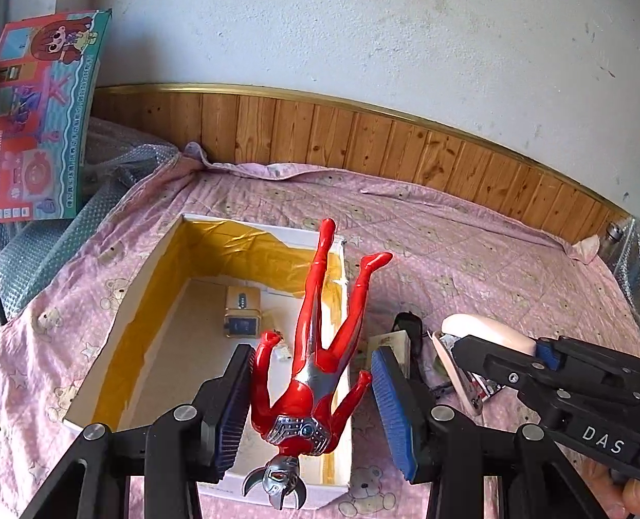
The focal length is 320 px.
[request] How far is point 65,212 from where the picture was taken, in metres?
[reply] 0.500
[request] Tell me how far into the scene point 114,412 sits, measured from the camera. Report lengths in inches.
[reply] 9.5
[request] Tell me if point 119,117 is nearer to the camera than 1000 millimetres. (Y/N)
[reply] Y
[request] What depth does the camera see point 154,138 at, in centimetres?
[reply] 67.4
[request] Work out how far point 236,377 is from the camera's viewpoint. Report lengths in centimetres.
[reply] 9.4
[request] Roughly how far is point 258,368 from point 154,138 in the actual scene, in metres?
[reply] 0.770
